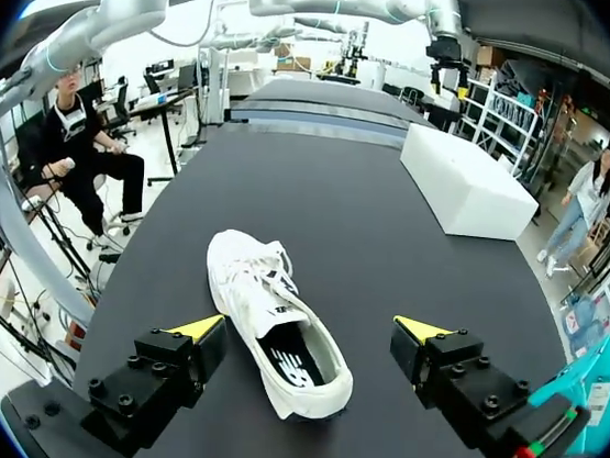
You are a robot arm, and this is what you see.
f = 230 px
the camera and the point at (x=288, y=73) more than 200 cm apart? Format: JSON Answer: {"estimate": true}
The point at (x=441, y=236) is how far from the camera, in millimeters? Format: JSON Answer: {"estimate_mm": 455}
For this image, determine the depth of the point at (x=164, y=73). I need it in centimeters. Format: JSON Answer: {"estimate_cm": 346.5}
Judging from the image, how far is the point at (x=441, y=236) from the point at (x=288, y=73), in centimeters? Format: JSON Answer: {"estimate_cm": 427.0}
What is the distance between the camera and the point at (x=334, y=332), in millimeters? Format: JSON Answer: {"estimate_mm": 292}
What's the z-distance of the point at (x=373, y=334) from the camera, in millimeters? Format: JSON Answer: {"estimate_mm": 291}
